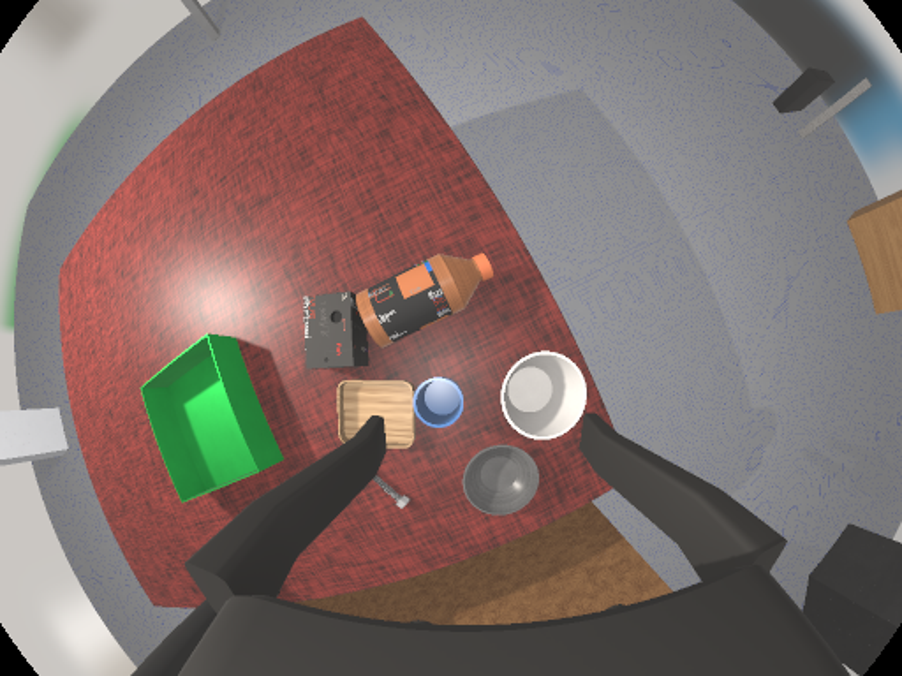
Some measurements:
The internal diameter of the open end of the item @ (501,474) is 84 mm.
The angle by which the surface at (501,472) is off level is 0°.
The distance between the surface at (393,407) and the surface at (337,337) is 111 mm.
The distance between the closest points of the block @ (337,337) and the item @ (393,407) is 16 mm.
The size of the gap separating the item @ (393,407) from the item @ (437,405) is 8 mm.
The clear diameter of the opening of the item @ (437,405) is 46 mm.
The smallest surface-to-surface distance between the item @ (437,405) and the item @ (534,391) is 39 mm.
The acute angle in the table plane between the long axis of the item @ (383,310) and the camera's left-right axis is 25°.
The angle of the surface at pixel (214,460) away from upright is 90°.
